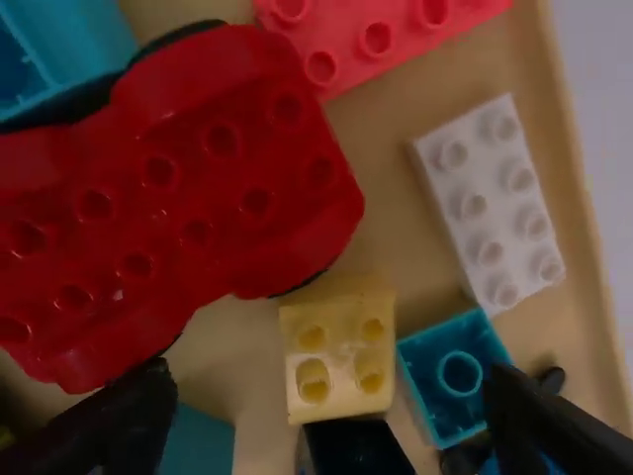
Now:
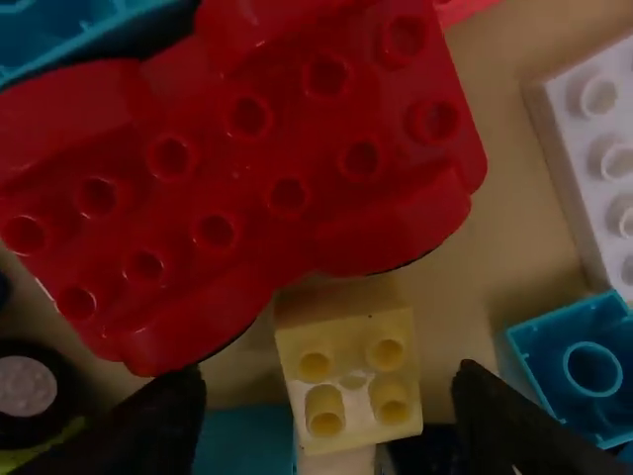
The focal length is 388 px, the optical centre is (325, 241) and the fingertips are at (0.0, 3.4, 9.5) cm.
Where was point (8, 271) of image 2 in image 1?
out of view
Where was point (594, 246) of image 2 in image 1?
[463, 272]
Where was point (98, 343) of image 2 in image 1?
[33, 367]
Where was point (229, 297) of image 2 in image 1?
[151, 321]
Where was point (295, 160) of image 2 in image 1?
[201, 206]
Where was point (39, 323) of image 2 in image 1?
out of view
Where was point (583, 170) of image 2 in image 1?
[449, 211]
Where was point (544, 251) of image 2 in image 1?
[427, 276]
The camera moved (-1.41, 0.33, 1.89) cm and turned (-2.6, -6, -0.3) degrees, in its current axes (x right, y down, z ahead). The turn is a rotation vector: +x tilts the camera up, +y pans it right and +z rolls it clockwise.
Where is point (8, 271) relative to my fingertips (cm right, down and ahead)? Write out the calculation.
Match in image 1: out of view, so can't triangulate
Estimated depth ≈ 10.0 cm
Right of the camera = (x - centre x) * depth / focal length = (8 - 325) * 10.0 / 388 = -8.2 cm
Down from the camera = (y - centre y) * depth / focal length = (271 - 241) * 10.0 / 388 = 0.8 cm
From the fingertips = (right, down, depth) - fingertips = (-8.2, 0.8, 10.0) - (0.0, 3.4, 9.5) = (-8.2, -2.6, 0.5) cm
Between the fingers? no
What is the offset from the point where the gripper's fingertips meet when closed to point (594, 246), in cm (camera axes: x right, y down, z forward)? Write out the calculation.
Match in image 1: (463, 272)
Lens distortion: small
Without the rotation = (463, 272) rotated by (2.6, 6, 0.3) degrees = (510, 256)
Disparity in x = 510 - 594 = -84 px
Pixels from centre = 510 - 325 = 185 px
Depth = (focal length * move right - pixels from centre * move ahead) / disparity = (388 * (-1.41) - 185 * 1.89) / (-84) = (-547.08 - 349.65) / (-84) = -896.73 / (-84) = 10.7 cm
Right of the camera ≈ 7.6 cm
Down from the camera ≈ 0.2 cm
From the fingertips = (right, down, depth) - fingertips = (7.6, 0.2, 10.7) - (0.0, 3.4, 9.5) = (7.6, -3.2, 1.2) cm
Between the fingers? no
